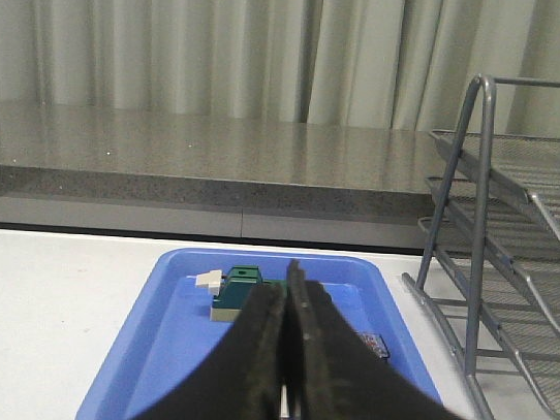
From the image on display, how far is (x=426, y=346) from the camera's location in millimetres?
523

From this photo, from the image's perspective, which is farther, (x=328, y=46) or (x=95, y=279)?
(x=328, y=46)

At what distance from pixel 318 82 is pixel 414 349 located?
0.944m

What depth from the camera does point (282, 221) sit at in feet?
2.435

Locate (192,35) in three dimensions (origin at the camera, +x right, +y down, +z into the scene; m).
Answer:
(-0.216, -0.432, 1.252)

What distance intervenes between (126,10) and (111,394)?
1077 millimetres

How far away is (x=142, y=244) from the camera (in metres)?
0.718

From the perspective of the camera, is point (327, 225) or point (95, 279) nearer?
point (95, 279)

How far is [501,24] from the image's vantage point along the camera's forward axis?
4.082ft

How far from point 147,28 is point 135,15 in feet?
0.132

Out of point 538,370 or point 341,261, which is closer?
point 538,370

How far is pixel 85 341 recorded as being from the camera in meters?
0.490

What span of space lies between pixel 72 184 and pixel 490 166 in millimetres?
546

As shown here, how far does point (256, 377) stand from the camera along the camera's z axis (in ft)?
0.254

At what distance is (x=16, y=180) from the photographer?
71.0cm

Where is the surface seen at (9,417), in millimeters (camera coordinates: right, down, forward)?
(-204, 156, 390)

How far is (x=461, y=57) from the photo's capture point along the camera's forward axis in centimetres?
128.9

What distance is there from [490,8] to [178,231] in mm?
985

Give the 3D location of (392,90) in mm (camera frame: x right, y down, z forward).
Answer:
(289, -309, 1300)

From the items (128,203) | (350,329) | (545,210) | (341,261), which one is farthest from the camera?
(128,203)

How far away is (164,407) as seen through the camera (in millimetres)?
69

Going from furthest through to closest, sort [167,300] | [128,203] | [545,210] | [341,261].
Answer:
[128,203] → [341,261] → [167,300] → [545,210]

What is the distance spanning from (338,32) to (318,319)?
4.133 ft
